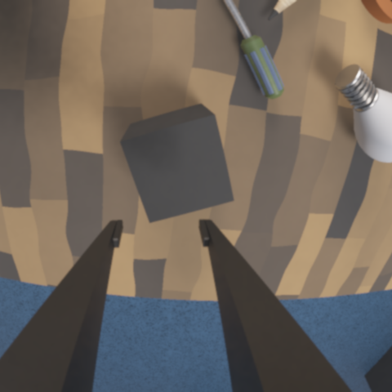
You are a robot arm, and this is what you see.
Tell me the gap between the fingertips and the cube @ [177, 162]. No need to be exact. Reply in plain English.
That's about 46 millimetres.
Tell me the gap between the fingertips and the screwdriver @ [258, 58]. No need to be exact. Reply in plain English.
That's about 131 millimetres.
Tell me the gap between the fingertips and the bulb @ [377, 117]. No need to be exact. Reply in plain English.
That's about 171 millimetres.
